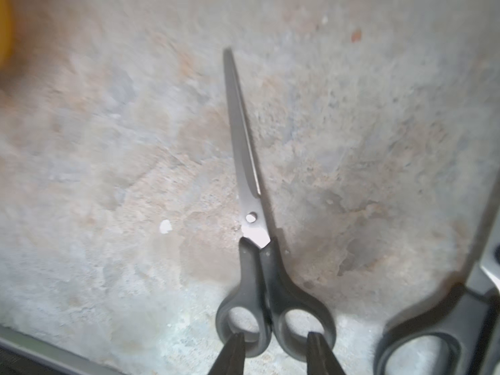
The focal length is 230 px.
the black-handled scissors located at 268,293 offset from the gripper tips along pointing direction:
2.3 centimetres
